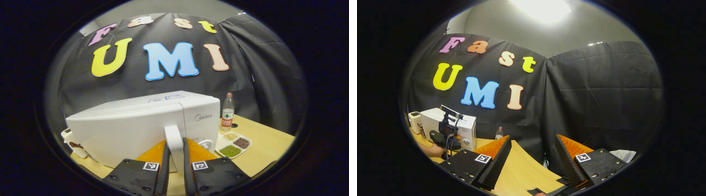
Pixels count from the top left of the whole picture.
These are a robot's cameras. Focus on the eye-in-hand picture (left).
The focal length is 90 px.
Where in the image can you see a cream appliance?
[71,143]

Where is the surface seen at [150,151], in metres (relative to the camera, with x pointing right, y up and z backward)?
(-0.034, -0.084, -0.097)

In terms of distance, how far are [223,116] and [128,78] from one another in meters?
0.589

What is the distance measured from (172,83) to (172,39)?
394 millimetres

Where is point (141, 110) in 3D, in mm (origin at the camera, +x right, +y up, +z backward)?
(-55, -22, -135)

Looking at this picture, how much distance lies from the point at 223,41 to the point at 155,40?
0.690 meters

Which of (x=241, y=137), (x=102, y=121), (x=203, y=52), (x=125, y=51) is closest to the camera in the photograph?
(x=102, y=121)

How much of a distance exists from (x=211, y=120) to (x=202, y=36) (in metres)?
0.810

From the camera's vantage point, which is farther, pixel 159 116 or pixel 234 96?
pixel 234 96

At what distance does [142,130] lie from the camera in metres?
0.129

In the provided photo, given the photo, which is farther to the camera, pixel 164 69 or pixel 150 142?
pixel 164 69

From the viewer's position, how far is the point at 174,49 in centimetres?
51.5

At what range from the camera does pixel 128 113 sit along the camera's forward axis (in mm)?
127

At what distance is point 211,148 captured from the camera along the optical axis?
17.0cm

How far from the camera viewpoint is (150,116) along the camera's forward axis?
0.127 metres

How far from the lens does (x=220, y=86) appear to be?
59.6 centimetres

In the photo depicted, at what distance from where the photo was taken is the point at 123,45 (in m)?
0.425

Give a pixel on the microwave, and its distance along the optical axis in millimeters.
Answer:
(130, 125), 124 millimeters

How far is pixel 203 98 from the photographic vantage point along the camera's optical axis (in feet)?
0.528
